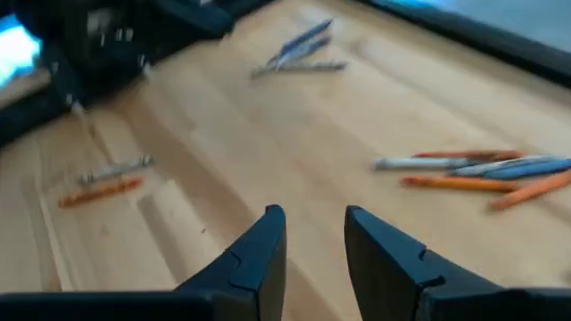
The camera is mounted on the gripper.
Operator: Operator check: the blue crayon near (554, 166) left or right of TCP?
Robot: right
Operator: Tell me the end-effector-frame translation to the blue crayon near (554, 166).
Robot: 21.2 cm right, 4.7 cm down, 16.6 cm forward.
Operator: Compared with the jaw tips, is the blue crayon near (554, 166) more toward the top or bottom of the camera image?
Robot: Top.
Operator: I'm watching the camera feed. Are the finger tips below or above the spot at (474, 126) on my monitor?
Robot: Below.
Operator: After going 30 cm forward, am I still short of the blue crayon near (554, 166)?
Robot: No.
